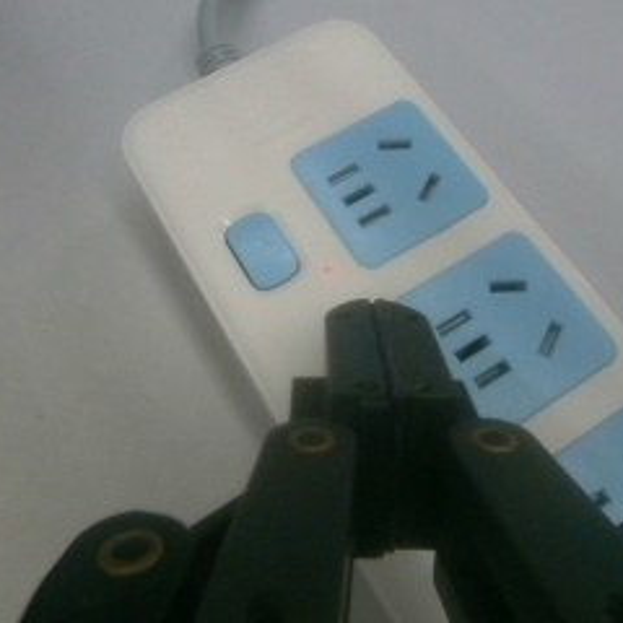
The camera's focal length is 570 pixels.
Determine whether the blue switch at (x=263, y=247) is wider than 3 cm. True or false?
false
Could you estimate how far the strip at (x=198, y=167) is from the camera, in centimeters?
approx. 13.0 cm
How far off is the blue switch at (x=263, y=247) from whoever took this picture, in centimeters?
approx. 12.2 cm
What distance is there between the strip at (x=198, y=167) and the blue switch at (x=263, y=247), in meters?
approx. 0.026 m
